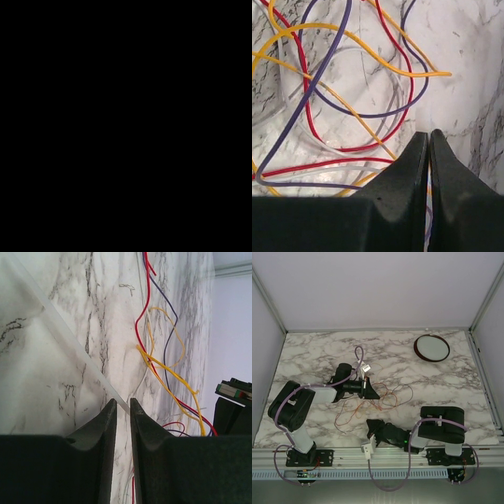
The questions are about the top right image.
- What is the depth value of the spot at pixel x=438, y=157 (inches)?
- 4.2 in
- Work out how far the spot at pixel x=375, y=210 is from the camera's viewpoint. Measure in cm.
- 4.0 cm
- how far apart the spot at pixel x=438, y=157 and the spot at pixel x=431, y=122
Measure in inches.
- 5.8 in
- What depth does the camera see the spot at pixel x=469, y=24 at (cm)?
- 29.1 cm
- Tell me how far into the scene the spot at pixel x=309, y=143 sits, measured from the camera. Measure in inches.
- 7.7 in
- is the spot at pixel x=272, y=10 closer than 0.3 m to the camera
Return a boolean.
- true
